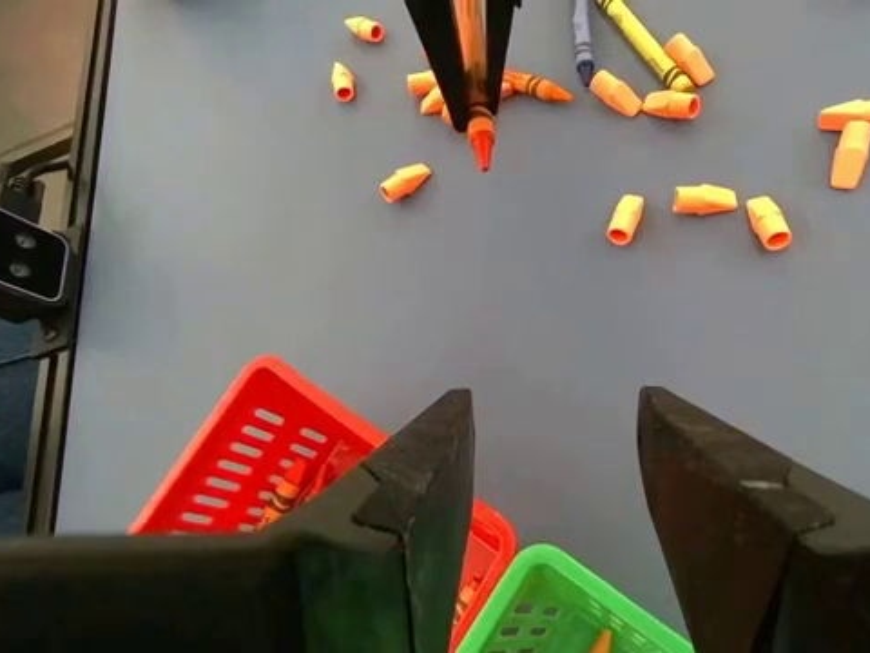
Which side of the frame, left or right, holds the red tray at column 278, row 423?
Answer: Left.
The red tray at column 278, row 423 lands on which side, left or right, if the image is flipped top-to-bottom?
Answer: Left.
